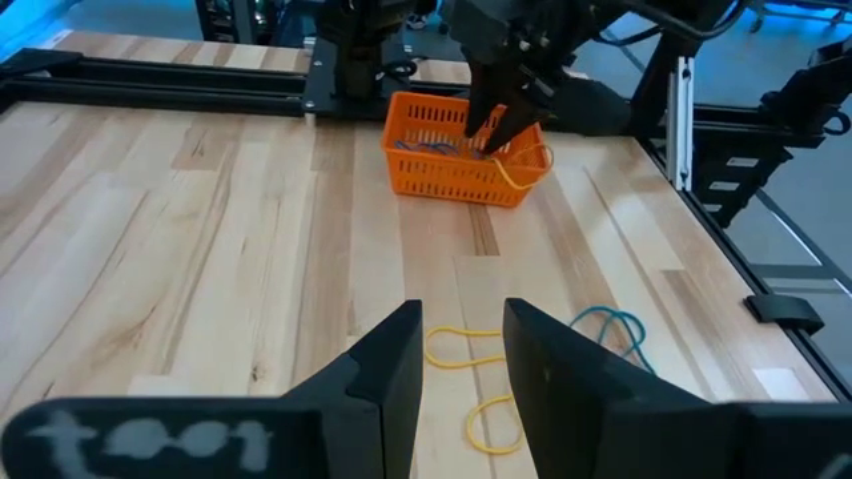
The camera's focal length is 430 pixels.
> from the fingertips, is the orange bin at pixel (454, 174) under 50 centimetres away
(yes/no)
Yes.
